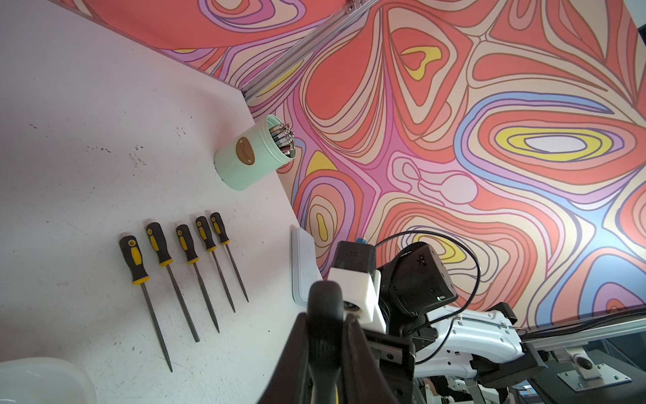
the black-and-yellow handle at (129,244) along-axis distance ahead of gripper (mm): 176
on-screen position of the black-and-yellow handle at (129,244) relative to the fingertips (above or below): above
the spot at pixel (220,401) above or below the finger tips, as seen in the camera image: below
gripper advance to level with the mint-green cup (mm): 403
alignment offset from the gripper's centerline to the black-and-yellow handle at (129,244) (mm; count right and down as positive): (-257, 96)
